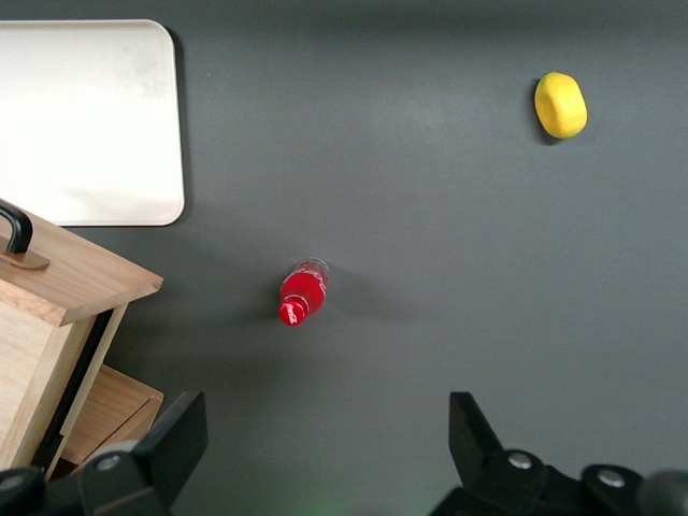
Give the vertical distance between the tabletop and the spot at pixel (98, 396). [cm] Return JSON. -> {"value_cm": 6.4}
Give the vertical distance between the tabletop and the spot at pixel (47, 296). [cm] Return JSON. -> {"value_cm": 30.5}
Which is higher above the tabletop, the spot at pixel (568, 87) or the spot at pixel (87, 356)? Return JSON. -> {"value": "spot at pixel (87, 356)"}
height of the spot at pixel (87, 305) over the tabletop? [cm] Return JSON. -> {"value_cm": 28.7}
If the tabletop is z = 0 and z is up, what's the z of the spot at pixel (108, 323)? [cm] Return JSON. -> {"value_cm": 21.6}
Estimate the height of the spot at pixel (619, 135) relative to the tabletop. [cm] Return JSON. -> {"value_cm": 0.0}
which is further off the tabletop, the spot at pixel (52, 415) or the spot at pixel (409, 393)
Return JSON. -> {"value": "spot at pixel (52, 415)"}
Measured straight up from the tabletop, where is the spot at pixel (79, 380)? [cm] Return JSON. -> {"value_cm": 22.5}
